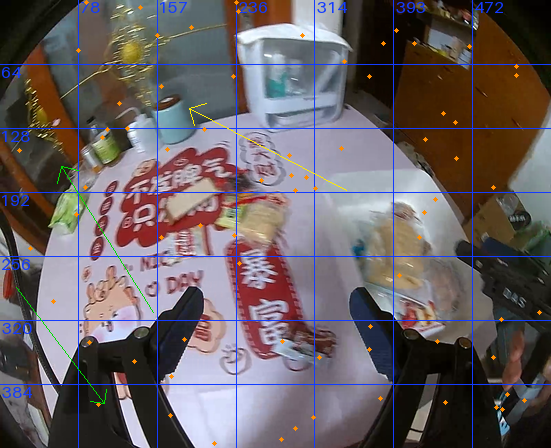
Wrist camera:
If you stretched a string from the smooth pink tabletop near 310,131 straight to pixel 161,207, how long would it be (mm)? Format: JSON {"value_mm": 442}
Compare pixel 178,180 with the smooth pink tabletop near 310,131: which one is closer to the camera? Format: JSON {"value": "pixel 178,180"}
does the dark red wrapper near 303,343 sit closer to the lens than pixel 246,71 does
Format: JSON {"value": true}
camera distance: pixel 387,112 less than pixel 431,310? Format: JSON {"value": false}
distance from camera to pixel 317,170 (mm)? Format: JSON {"value_mm": 461}
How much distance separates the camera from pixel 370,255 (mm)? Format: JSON {"value_mm": 305}
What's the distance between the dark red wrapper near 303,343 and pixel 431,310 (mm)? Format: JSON {"value_mm": 200}
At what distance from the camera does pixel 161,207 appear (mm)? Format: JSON {"value_mm": 424}
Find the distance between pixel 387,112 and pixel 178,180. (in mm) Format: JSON {"value_mm": 2723}
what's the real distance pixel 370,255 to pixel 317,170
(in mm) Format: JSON {"value_mm": 242}
